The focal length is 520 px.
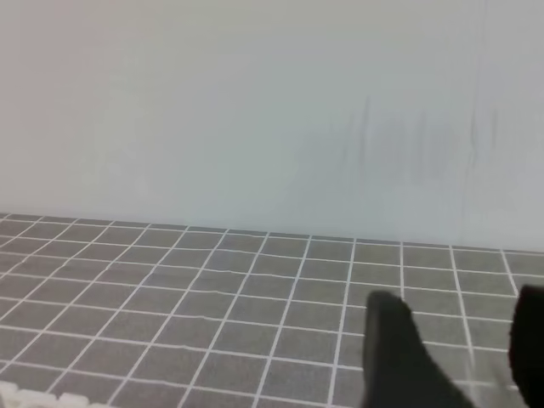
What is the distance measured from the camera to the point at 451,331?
41.5 cm

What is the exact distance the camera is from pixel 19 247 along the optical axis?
22.73 inches

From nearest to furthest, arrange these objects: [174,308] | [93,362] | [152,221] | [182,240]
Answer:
[93,362], [174,308], [182,240], [152,221]

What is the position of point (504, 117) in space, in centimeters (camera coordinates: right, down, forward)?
(22.5, -9.4, 48.5)

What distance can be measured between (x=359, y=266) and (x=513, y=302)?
0.139m

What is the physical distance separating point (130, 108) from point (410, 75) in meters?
0.297

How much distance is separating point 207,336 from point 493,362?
0.216m

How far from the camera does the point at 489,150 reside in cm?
50.0

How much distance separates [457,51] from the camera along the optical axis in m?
0.470

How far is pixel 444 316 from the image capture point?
435 millimetres

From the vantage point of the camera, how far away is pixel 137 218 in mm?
634

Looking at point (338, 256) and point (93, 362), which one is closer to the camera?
point (93, 362)

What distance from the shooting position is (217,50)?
0.523 metres

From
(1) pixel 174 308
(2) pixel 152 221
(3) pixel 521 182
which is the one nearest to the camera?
(1) pixel 174 308

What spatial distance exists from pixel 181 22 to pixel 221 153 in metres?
0.138

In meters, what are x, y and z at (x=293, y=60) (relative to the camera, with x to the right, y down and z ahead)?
(0.030, -0.155, 0.508)

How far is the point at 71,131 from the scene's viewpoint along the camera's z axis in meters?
0.605

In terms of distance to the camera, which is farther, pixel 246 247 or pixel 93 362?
pixel 246 247

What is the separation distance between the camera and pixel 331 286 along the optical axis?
0.482 meters

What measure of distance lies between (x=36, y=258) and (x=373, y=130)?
37.6cm

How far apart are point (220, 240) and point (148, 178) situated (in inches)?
4.52

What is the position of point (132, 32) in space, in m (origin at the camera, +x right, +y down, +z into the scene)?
(-0.134, -0.192, 0.537)
